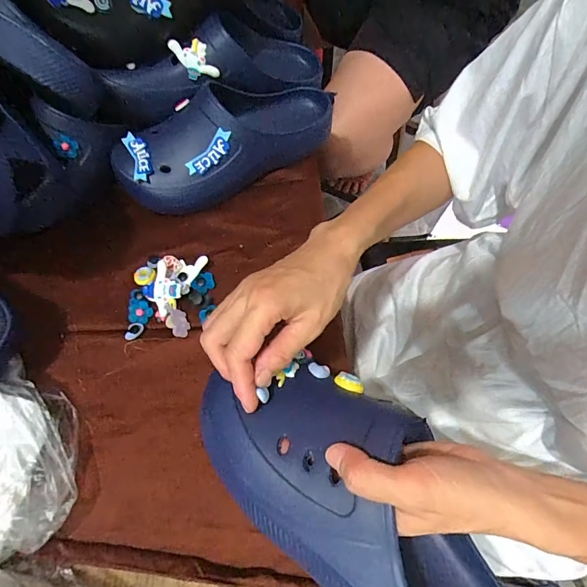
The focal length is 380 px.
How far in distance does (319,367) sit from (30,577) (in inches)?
11.41

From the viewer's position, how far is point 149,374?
0.395 meters

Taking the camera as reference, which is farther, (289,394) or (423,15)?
(423,15)

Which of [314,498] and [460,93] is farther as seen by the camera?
[460,93]

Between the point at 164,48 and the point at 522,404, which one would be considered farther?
the point at 164,48

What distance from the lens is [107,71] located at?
0.430 metres

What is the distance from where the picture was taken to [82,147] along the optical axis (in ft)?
1.454

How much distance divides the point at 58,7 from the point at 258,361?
411 millimetres

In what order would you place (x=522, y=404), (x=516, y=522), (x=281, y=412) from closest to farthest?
1. (x=516, y=522)
2. (x=281, y=412)
3. (x=522, y=404)

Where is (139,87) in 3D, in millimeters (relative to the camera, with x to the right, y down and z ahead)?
(-179, -239, 441)

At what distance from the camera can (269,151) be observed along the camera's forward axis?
465 millimetres

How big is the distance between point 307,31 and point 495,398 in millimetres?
734

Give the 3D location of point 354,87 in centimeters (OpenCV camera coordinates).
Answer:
(9.6, -32.8, 60.4)

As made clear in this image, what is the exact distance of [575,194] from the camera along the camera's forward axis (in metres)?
0.263

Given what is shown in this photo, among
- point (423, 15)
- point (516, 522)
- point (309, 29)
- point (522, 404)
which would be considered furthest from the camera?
point (309, 29)

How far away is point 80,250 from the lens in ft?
1.464

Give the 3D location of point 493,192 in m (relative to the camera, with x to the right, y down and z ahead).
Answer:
(0.213, -0.107, 0.408)

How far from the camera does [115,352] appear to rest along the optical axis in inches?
16.02

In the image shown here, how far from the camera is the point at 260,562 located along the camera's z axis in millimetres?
320

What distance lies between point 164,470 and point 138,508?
0.035 meters

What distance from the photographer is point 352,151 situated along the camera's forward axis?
2.137ft

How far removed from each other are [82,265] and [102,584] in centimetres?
31.3

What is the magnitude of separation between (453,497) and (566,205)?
0.212 meters
